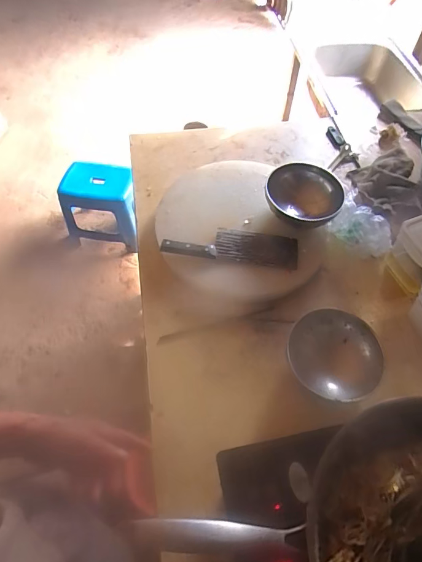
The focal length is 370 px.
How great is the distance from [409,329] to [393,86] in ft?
5.024

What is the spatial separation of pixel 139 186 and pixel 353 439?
2.491 ft

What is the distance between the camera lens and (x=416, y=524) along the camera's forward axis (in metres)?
0.476

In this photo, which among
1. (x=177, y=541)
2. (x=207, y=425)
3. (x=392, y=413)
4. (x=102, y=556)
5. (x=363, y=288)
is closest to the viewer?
(x=177, y=541)

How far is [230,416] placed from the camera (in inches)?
25.55

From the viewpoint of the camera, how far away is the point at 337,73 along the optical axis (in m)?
1.758

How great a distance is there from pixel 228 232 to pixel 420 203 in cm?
50.7

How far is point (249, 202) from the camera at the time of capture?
34.11 inches

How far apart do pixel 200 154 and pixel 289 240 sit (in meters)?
0.409

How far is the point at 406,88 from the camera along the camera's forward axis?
1742 millimetres

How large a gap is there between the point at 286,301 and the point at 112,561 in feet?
1.667

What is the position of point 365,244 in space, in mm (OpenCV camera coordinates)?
(334, -79, 782)

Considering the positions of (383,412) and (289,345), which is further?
(289,345)

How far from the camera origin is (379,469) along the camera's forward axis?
0.499m

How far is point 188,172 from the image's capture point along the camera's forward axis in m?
0.953

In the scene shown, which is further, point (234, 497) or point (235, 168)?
point (235, 168)

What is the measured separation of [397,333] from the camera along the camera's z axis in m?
0.759

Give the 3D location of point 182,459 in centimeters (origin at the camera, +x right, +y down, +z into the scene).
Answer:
(-4.4, 29.3, 61.0)

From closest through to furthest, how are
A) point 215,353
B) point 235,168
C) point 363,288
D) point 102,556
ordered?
point 102,556 < point 215,353 < point 363,288 < point 235,168

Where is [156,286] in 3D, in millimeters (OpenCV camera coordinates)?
(-110, 12, 779)

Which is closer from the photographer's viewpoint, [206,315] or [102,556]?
[102,556]

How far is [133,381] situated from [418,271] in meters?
1.145

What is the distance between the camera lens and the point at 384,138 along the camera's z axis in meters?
1.074
